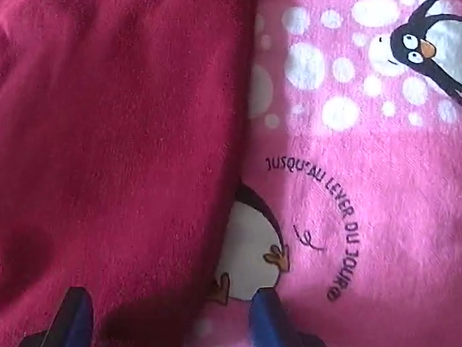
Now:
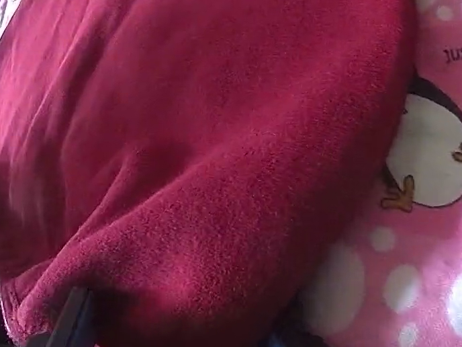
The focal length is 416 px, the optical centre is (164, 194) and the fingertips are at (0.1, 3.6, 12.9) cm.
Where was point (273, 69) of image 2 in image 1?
[118, 174]
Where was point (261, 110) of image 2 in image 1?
[107, 214]
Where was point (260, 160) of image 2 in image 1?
[107, 264]
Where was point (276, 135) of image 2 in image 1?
[120, 240]
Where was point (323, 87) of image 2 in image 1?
[159, 198]
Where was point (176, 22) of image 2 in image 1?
[38, 114]
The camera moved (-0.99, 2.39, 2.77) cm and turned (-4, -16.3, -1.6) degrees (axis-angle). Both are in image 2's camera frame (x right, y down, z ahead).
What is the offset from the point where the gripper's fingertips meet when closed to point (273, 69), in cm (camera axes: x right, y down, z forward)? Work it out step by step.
In image 1: (118, 174)
Lens distortion: large, but it has little effect on this depth
With the camera's turn undone = (118, 174) rotated by (4, 16.3, 1.6) degrees = (238, 145)
Disparity in y = 145 - 69 = 76 px
Pixels from centre = 145 - 194 = -49 px
Depth = (focal length * move down - pixels from centre * move ahead) / disparity = (416 * 2.39 - (-49) * 2.77) / 76 = (994.24 - (-135.73)) / 76 = 1129.97 / 76 = 14.9 cm
Right of the camera: about 4.1 cm
Down from the camera: about -4.7 cm
Offset = (right, down, depth) - fingertips = (4.1, -4.7, 14.9) - (0.1, 3.6, 12.9) = (4.0, -8.3, 2.0) cm
Would closing now pinch that exact spot? no
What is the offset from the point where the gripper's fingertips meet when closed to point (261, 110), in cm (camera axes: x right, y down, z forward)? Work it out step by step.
In image 1: (107, 214)
Lens distortion: small
With the camera's turn undone = (107, 214) rotated by (4, 16.3, 1.6) degrees = (226, 185)
Disparity in y = 185 - 110 = 75 px
Pixels from centre = 185 - 194 = -9 px
Depth = (focal length * move down - pixels from centre * move ahead) / disparity = (416 * 2.39 - (-9) * 2.77) / 75 = (994.24 - (-24.93)) / 75 = 1019.17 / 75 = 13.6 cm
Right of the camera = (x - centre x) * depth / focal length = (261 - 164) * 13.6 / 416 = 3.2 cm
Down from the camera = (y - centre y) * depth / focal length = (110 - 194) * 13.6 / 416 = -2.7 cm
Offset = (right, down, depth) - fingertips = (3.2, -2.7, 13.6) - (0.1, 3.6, 12.9) = (3.1, -6.3, 0.7) cm
Would closing now pinch that exact spot? no
